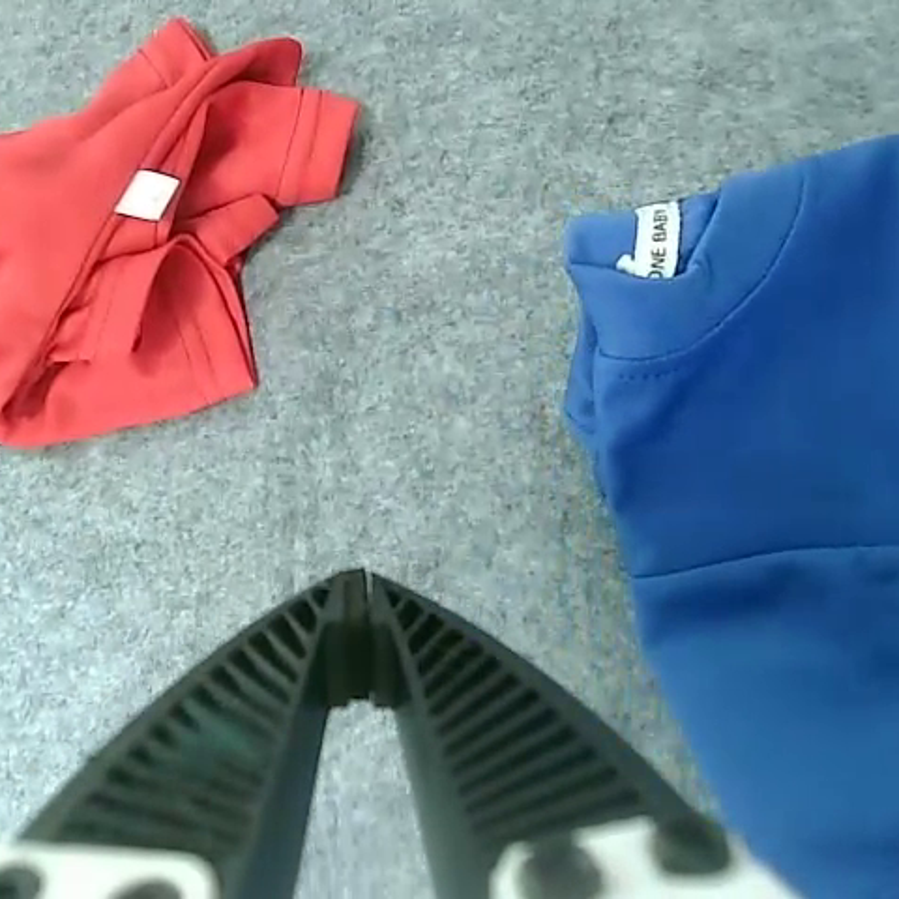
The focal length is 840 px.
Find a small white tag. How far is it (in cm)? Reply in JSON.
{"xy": [656, 236], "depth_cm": 19.7}
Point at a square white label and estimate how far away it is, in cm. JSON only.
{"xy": [145, 193], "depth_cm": 24.6}
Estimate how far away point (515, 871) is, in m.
0.074
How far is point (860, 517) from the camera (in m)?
0.206
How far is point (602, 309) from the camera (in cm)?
20.1
